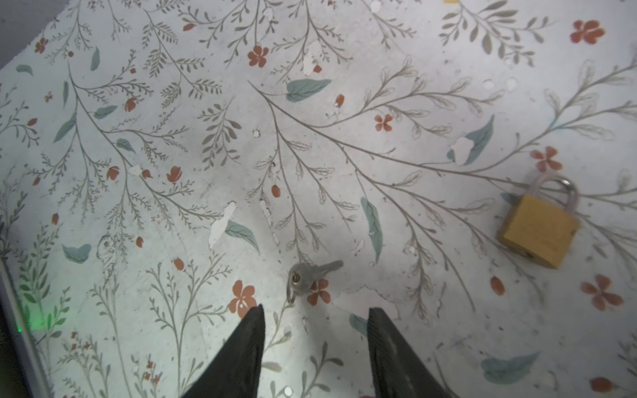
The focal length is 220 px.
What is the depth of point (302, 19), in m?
0.17
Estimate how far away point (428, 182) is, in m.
0.13
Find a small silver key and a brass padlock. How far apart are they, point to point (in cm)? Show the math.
Small silver key: at (306, 274), depth ≈ 12.8 cm
Brass padlock: at (540, 227), depth ≈ 10.4 cm
Difference across the image ≈ 11.5 cm
Depth difference = 12.8 − 10.4 = 2.4 cm
Total distance = √(difference across the image² + depth difference²) = √(11.5² + 2.4²) = 11.7 cm
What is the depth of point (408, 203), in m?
0.13
